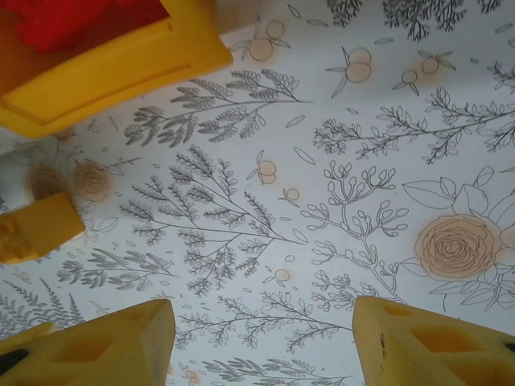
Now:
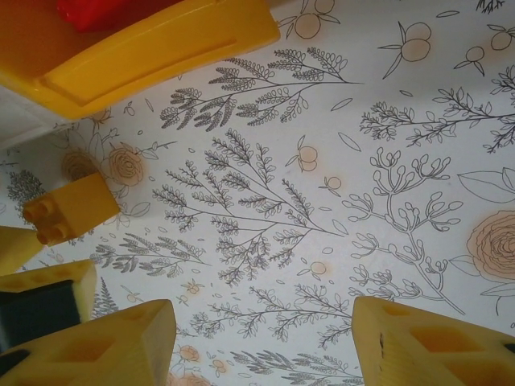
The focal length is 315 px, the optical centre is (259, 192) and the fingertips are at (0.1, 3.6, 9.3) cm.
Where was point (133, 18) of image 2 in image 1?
[91, 44]
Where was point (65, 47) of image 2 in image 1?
[23, 70]
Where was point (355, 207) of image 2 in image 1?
[313, 217]
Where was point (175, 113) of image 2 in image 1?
[139, 130]
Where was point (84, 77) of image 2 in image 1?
[44, 99]
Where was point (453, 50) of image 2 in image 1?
[391, 72]
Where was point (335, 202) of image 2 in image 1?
[294, 212]
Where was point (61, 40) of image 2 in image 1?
[19, 62]
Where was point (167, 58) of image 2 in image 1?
[127, 81]
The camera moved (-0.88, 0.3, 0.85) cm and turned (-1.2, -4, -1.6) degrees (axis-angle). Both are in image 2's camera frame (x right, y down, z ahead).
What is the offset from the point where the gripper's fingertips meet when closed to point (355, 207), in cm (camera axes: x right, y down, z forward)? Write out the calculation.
Same point in image 1: (313, 217)
Lens distortion: small
With the camera's turn undone = (313, 217) rotated by (1.2, 4, 1.6) degrees = (335, 213)
Parallax in x = 335 - 355 = -20 px
Pixels from centre = 335 - 259 = 76 px
Depth = (focal length · move right - pixels from centre · move ahead) / parallax = (315 · (-0.88) - 76 · 0.85) / (-20) = (-277.2 - 64.6) / (-20) = -341.8 / (-20) = 17.1 cm
Right of the camera = (x - centre x) · depth / focal length = (355 - 259) · 17.1 / 315 = 5.2 cm
Down from the camera = (y - centre y) · depth / focal length = (207 - 192) · 17.1 / 315 = 0.8 cm
From the fingertips = (right, down, depth) - fingertips = (5.2, 0.8, 17.1) - (0.1, 3.6, 9.3) = (5.1, -2.8, 7.8) cm
Between the fingers? no
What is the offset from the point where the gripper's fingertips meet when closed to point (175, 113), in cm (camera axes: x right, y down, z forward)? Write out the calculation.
Same point in image 1: (139, 130)
Lens distortion: small, but the point shifts too little to triangulate reliably
Depth by eye ≈ 18.0 cm
Right of the camera = (x - centre x) · depth / focal length = (175 - 259) · 18.0 / 315 = -4.8 cm
Down from the camera = (y - centre y) · depth / focal length = (113 - 192) · 18.0 / 315 = -4.5 cm
From the fingertips = (right, down, depth) - fingertips = (-4.8, -4.5, 18.0) - (0.1, 3.6, 9.3) = (-4.9, -8.1, 8.7) cm
Between the fingers? no
